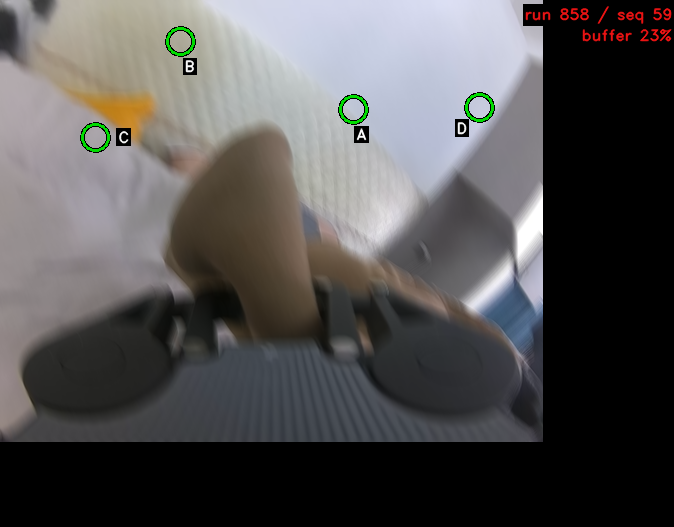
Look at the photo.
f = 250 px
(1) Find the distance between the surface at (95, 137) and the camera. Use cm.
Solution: 49.6 centimeters
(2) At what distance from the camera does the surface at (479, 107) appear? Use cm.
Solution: 101.2 centimeters
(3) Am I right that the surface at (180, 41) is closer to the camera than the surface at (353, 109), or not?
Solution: yes
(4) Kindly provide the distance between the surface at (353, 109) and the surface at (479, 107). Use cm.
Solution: 88.9 centimeters
